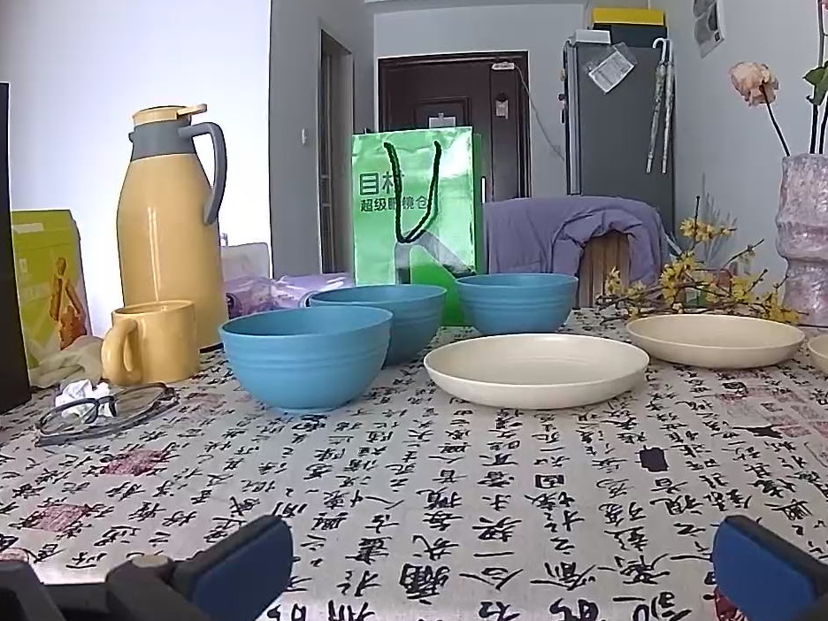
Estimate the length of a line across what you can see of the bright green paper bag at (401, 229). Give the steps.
Physical size: about 18.0 cm
Opposite edges: (353, 232), (482, 225)
Apparent size = sqrt((482 - 353)^2 + (232 - 225)^2) = 129 px
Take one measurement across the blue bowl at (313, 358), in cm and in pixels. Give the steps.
Physical size: about 12.6 cm
Opposite edges: (231, 367), (385, 353)
Apparent size = sqrt((385 - 231)^2 + (367 - 353)^2) = 155 px
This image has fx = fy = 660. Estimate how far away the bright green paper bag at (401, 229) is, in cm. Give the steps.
Distance from the camera = focal length * physical size / apparent size = 660 * 18.0 / 129 = 92.1 cm
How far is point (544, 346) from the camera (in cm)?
66.3
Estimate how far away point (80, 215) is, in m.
2.961
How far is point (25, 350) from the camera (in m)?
0.585
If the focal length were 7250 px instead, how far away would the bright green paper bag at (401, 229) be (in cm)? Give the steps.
Distance from the camera = focal length * physical size / apparent size = 7250 * 18.0 / 129 = 1011.6 cm
